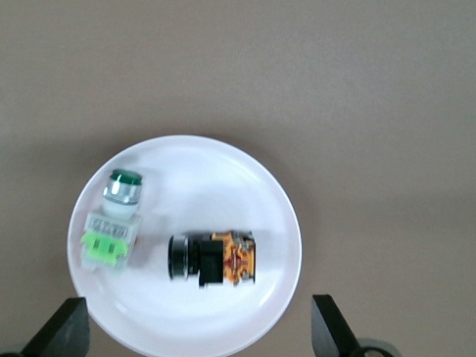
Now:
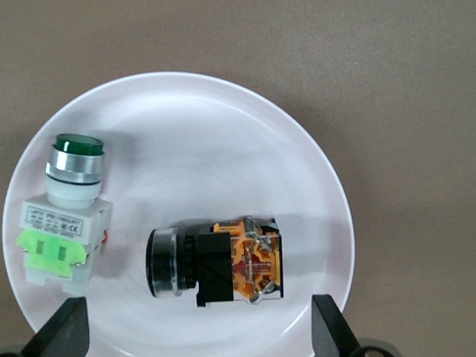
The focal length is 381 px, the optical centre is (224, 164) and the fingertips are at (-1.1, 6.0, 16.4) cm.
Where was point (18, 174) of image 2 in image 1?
[84, 193]
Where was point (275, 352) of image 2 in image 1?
[249, 322]
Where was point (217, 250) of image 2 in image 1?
[214, 251]
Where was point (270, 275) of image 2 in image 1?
[247, 268]
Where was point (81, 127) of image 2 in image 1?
[127, 164]
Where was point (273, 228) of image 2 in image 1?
[251, 238]
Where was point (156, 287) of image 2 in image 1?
[173, 274]
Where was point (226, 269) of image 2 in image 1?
[219, 263]
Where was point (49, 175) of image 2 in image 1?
[105, 196]
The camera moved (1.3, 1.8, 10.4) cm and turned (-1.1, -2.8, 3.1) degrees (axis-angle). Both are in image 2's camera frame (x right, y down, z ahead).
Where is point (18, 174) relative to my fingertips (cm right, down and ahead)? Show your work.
In image 1: (84, 193)
Lens distortion: small
Corrected for the turn = (84, 193) rotated by (1.1, 2.8, -3.1) degrees = (106, 192)
Shift in x = 106 - 18 = 88 px
Pixels from centre = 106 - 224 = -118 px
Depth = (focal length · move right - pixels from centre · move ahead) / shift = (381 · 1.3 - (-118) · 10.4) / 88 = (495.3 - (-1227.2)) / 88 = 1722.5 / 88 = 19.6 cm
Right of the camera ≈ -10.8 cm
Down from the camera ≈ 0.5 cm
Offset = (right, down, depth) - fingertips = (-10.8, 0.5, 19.6) - (-1.1, 6.0, 16.4) = (-9.7, -5.5, 3.2) cm
Between the fingers? no
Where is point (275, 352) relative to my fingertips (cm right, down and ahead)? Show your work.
In image 1: (249, 322)
Lens distortion: small
Corrected for the turn = (249, 322) rotated by (1.1, 2.8, -3.1) degrees = (276, 312)
Shift in y = 312 - 352 = -40 px
Pixels from centre = 312 - 164 = 148 px
Depth = (focal length · move down - pixels from centre · move ahead) / shift = (381 · 1.8 - 148 · 10.4) / (-40) = (685.8 - 1539.2) / (-40) = -853.4 / (-40) = 21.3 cm
Right of the camera = (x - centre x) · depth / focal length = (275 - 224) · 21.3 / 381 = 2.9 cm
Down from the camera = (y - centre y) · depth / focal length = (352 - 164) · 21.3 / 381 = 10.5 cm
Offset = (right, down, depth) - fingertips = (2.9, 10.5, 21.3) - (-1.1, 6.0, 16.4) = (4.0, 4.5, 4.9) cm
Between the fingers? no
